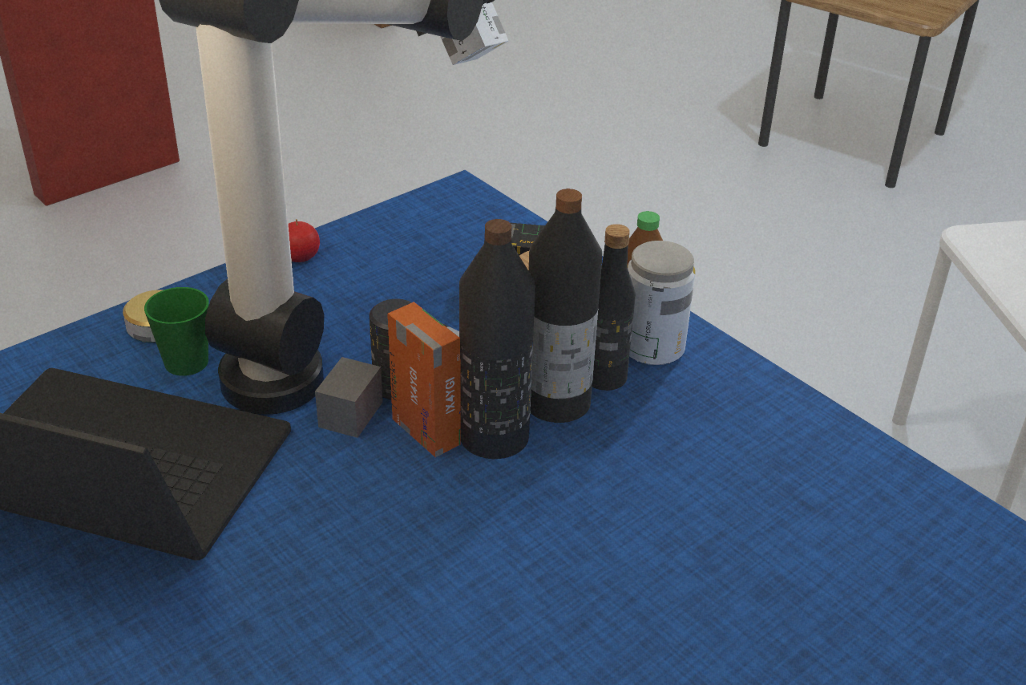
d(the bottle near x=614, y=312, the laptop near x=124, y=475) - 0.63m
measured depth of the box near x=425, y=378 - 1.47m
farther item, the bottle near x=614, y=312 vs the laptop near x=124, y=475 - the bottle
